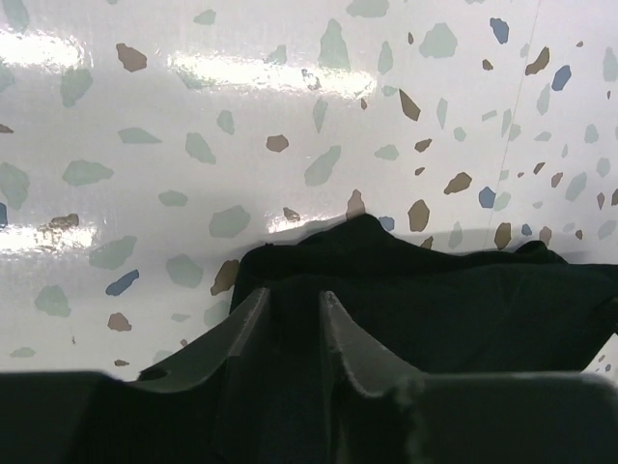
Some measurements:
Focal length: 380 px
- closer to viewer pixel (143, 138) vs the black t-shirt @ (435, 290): Pixel (143, 138)
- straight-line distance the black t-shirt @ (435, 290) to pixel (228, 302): 10.9 cm
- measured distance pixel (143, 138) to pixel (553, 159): 23.9 cm
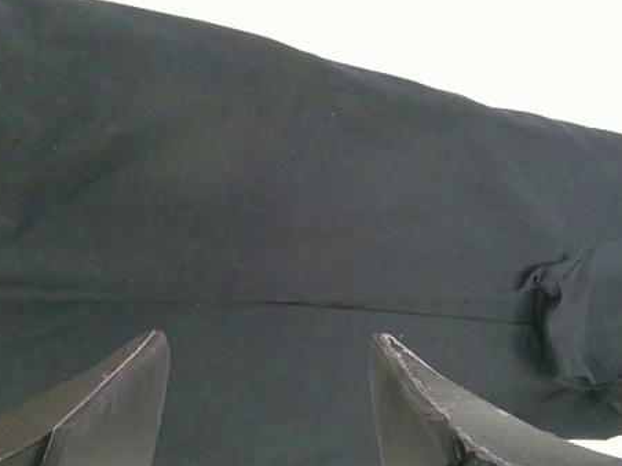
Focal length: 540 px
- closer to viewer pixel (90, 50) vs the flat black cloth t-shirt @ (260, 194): Pixel (90, 50)
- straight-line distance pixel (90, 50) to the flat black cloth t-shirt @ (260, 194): 10.3 cm
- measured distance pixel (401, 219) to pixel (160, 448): 18.5 cm
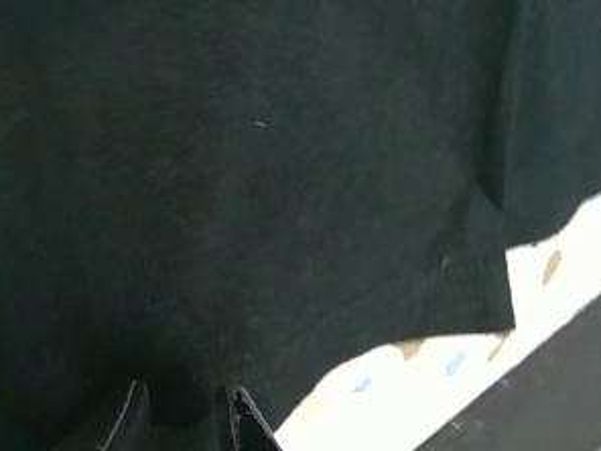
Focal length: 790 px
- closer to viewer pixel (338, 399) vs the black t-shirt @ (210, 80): The black t-shirt @ (210, 80)
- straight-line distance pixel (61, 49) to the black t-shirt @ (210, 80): 2.8 cm
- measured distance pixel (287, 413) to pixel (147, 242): 7.3 cm
